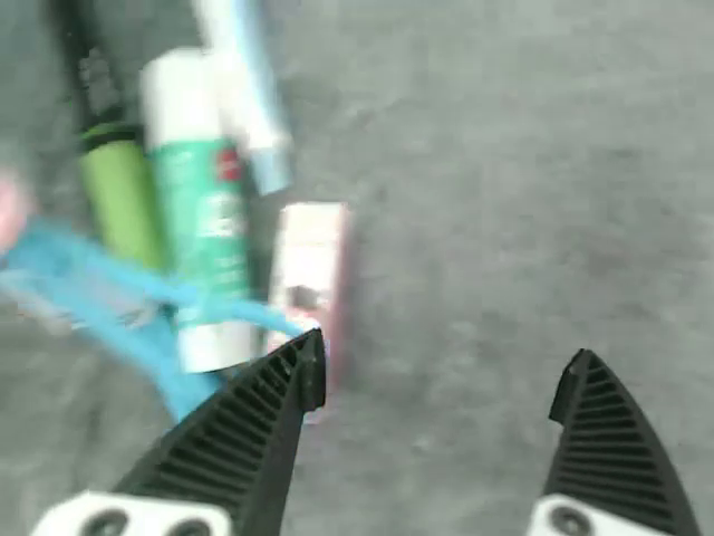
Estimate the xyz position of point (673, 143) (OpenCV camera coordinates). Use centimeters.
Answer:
(10.4, -4.3, 17.1)

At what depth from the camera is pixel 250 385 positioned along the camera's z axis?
0.357 ft

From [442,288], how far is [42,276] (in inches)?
4.52

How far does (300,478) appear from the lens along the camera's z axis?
15.5 cm

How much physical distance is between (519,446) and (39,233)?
15.7 cm

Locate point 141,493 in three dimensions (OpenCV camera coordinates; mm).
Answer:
(-35, 35, 79)

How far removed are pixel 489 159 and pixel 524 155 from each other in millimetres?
12

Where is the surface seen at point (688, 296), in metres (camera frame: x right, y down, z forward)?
(0.110, 0.009, 0.172)

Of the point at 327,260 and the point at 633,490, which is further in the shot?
the point at 327,260

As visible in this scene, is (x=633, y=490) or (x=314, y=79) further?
(x=314, y=79)

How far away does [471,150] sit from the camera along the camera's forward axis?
0.162 meters

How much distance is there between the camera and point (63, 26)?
0.475 feet

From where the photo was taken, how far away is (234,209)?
150 millimetres

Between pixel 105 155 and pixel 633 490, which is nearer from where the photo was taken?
pixel 633 490

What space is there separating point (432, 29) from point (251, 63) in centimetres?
5.8

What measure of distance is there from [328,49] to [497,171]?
6.5cm

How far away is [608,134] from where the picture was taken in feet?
0.552

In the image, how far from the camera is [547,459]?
16.5cm

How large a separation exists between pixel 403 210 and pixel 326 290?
35 mm

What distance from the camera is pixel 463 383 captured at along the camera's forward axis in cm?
16.1

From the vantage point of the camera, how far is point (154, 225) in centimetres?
14.7
